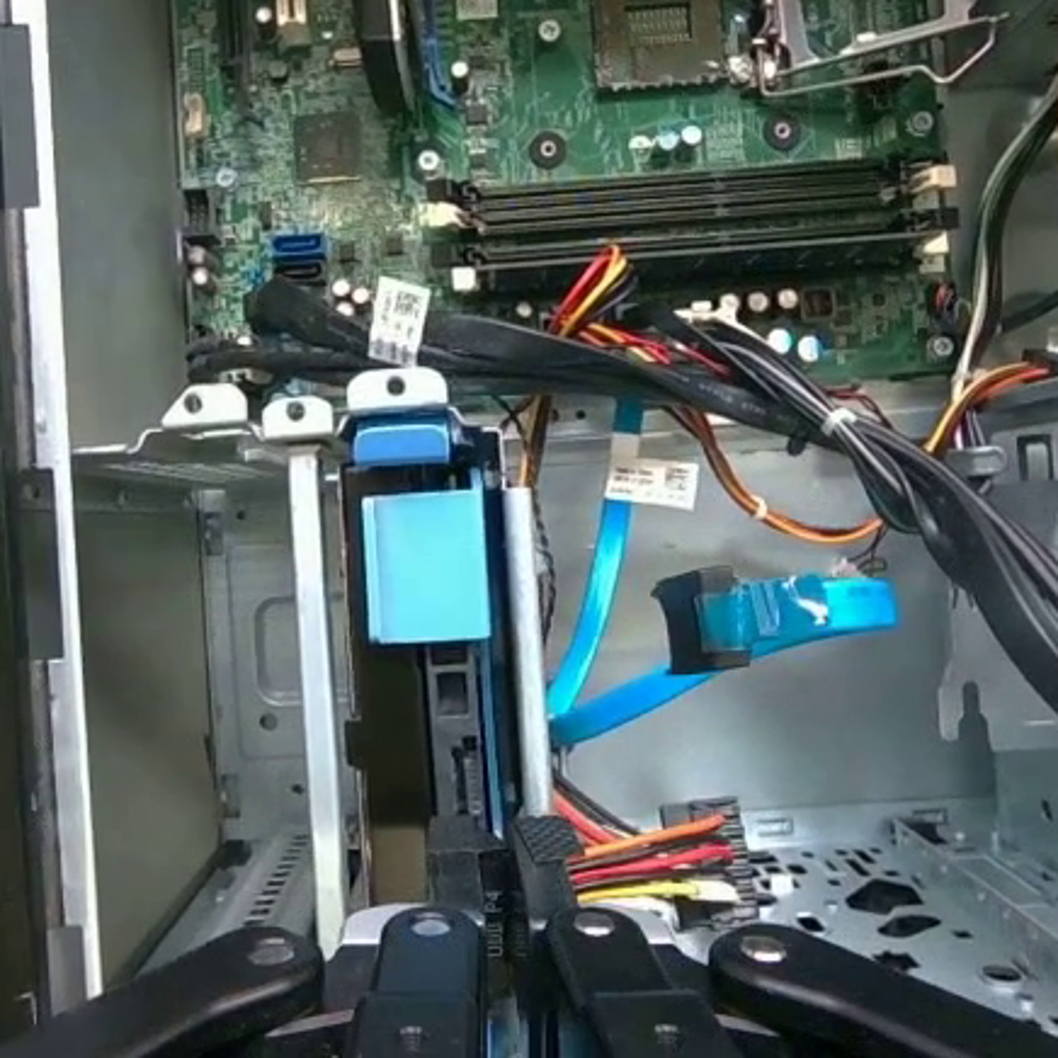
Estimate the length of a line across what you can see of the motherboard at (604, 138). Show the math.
Actual span ≈ 24.5 cm
Edge pixels: (180, 138), (940, 138)
Span in pixels = 940 − 180 = 760 px
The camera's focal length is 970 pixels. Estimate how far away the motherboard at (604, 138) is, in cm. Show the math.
Distance from the camera = focal length × actual span ÷ span in pixels = 970 × 24.5 ÷ 760 = 31.3 cm
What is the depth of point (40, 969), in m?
0.15
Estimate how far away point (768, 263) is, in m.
0.29
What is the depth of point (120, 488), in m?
0.25
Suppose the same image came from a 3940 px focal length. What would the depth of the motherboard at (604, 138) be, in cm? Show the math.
Distance from the camera = focal length × actual span ÷ span in pixels = 3940 × 24.5 ÷ 760 = 127.0 cm
